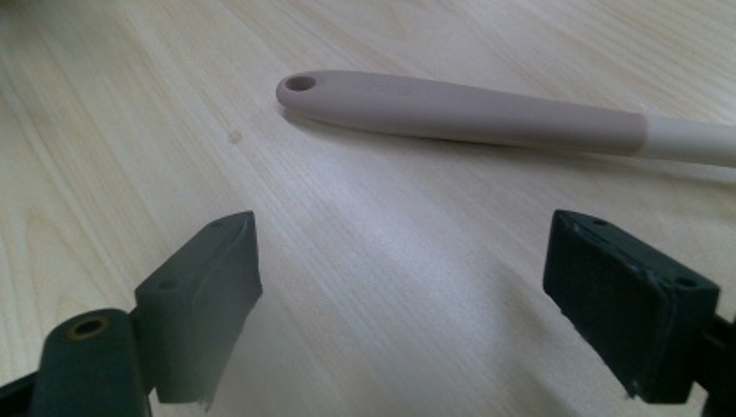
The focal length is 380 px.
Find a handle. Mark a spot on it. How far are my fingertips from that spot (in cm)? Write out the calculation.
Where the fingertips would meet: pixel (397, 237), depth ≈ 11.2 cm
Handle: pixel (379, 103), depth ≈ 13.6 cm
Ahead = object depth − fingertip depth = 13.6 − 11.2 = 2.4 cm
Right of the fingertips ≈ -0.4 cm
Down from the fingertips ≈ -4.6 cm
Total distance = √(ahead² + right² + down²) = √(2.4² + (-0.4)² + (-4.6)²) = 5.2 cm
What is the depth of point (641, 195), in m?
0.125
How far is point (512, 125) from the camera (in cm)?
12.6
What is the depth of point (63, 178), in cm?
14.9
